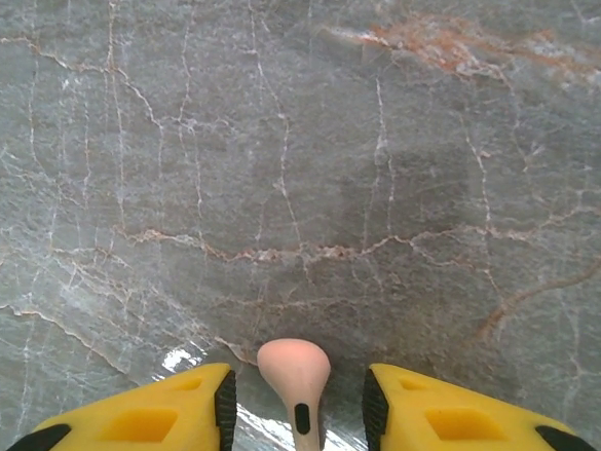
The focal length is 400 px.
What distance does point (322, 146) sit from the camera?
0.093 m

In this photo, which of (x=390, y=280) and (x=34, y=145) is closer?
(x=390, y=280)

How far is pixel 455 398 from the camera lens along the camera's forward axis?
7.2 cm

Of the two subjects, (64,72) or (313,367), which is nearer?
(313,367)

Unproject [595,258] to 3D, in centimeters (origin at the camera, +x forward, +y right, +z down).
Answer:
(8.1, 6.0, 0.7)

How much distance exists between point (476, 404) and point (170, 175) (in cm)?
8.4

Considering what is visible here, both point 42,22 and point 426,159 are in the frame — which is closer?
point 426,159

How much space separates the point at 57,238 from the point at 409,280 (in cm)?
9.5

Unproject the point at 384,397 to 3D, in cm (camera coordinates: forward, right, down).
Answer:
(7.5, 1.6, 3.2)

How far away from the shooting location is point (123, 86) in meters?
0.104

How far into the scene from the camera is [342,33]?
3.55 inches

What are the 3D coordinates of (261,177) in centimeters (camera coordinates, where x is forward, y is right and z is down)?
(9.7, -0.9, -1.2)

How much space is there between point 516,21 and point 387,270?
0.058m

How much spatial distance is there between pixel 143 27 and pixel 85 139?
33mm

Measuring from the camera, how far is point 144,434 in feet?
0.234

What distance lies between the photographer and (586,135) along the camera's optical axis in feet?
0.264

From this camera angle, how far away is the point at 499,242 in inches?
3.36

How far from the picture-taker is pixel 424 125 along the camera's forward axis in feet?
0.287

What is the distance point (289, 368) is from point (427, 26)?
0.079 m

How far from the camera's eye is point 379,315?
0.302 feet
